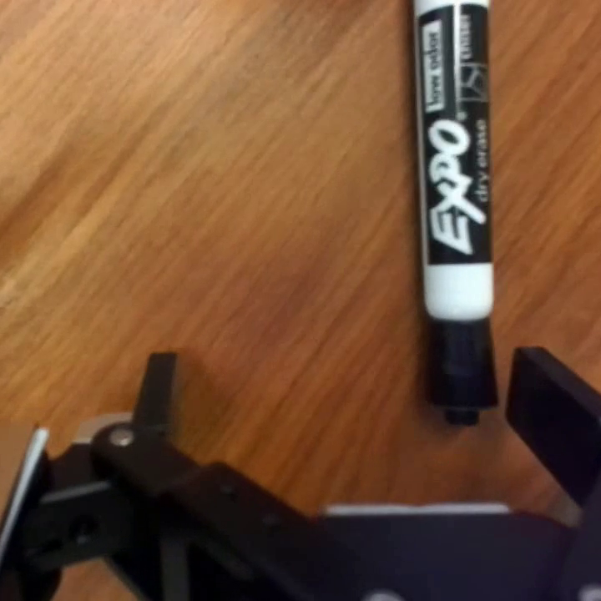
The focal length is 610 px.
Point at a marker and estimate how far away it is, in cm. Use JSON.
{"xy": [461, 270], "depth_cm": 15.6}
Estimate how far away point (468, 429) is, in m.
0.17
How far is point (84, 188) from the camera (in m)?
0.16
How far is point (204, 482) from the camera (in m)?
0.09
